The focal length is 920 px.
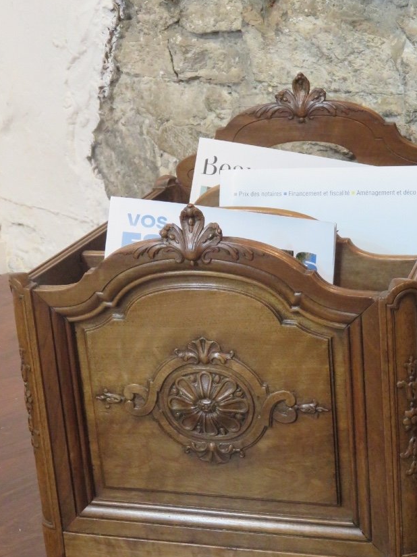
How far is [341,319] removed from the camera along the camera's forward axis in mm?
1004

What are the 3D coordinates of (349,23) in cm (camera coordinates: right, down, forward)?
(23, -41, 147)

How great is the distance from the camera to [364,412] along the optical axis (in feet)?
3.37

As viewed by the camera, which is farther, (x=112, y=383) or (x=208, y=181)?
(x=208, y=181)

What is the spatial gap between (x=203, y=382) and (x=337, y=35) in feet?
2.28

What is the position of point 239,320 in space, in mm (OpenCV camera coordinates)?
(36, 47, 1040)

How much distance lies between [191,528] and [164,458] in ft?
0.31

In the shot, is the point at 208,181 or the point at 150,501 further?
the point at 208,181

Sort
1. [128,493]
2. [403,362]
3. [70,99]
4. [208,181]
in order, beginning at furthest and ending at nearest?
[70,99] > [208,181] > [128,493] > [403,362]

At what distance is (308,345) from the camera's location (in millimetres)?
1030

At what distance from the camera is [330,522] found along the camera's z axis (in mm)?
1086

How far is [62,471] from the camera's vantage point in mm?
1149

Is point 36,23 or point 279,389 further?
point 36,23

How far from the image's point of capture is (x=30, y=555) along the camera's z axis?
4.35ft

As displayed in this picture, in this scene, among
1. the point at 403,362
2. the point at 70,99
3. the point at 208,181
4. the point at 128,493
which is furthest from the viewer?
the point at 70,99

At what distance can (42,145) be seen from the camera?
220 centimetres

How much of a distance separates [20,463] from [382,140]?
2.66ft

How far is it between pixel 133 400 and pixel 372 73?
695mm

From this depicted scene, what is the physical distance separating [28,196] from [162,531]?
4.46ft

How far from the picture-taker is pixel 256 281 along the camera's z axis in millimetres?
1015

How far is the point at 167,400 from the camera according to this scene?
1.10m

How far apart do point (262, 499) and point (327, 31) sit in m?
0.79

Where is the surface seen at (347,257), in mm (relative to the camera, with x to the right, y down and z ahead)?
(180, -27, 1189)
